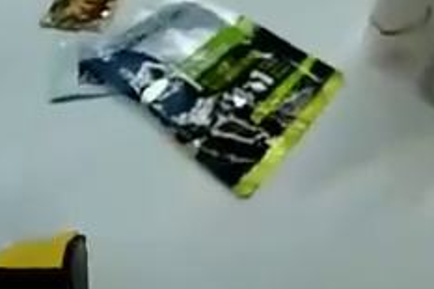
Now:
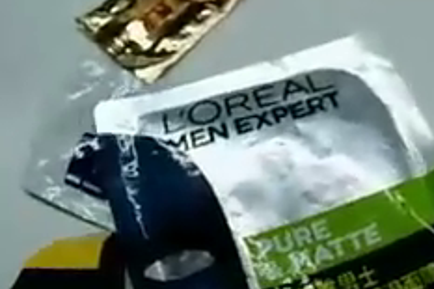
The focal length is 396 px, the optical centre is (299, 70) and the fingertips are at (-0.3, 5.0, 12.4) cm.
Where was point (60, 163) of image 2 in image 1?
[73, 78]
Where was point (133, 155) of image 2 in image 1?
[112, 60]
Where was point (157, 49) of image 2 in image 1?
[95, 19]
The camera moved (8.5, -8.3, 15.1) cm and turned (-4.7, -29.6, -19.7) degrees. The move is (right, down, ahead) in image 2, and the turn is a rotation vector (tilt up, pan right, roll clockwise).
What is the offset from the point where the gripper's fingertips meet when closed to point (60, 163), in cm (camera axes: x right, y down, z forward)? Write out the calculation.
In image 1: (73, 78)
Lens distortion: large, but it has little effect on this depth
With the camera's turn undone = (73, 78) rotated by (4.7, 29.6, 19.7) degrees = (308, 12)
Shift in x = 308 − 60 = 248 px
Pixels from centre = 308 − 299 = 9 px
Depth = (focal length × move right − pixels from centre × move ahead) ÷ shift = (396 × 8.5 − 9 × 15.1) ÷ 248 = (3366 − 135.9) ÷ 248 = 3230.1 ÷ 248 = 13.0 cm
Right of the camera ≈ -9.3 cm
Down from the camera ≈ 3.6 cm
From the fingertips = (right, down, depth) − fingertips = (-9.3, 3.6, 13.0) − (-0.3, 5.0, 12.4) = (-9.0, -1.4, 0.6) cm
Between the fingers? no
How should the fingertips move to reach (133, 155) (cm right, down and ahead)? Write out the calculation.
In image 1: (112, 60)
Lens distortion: large, but it has little effect on this depth
With the camera's turn undone = (112, 60) rotated by (4.7, 29.6, 19.7) degrees = (343, 6)
Shift in x = 343 − 133 = 210 px
Pixels from centre = 343 − 299 = 44 px
Depth = (focal length × move right − pixels from centre × move ahead) ÷ shift = (396 × 8.5 − 44 × 15.1) ÷ 210 = (3366 − 664.4) ÷ 210 = 2701.6 ÷ 210 = 12.9 cm
Right of the camera ≈ -5.9 cm
Down from the camera ≈ 3.0 cm
From the fingertips = (right, down, depth) − fingertips = (-5.9, 3.0, 12.9) − (-0.3, 5.0, 12.4) = (-5.6, -2.0, 0.5) cm
Between the fingers? no
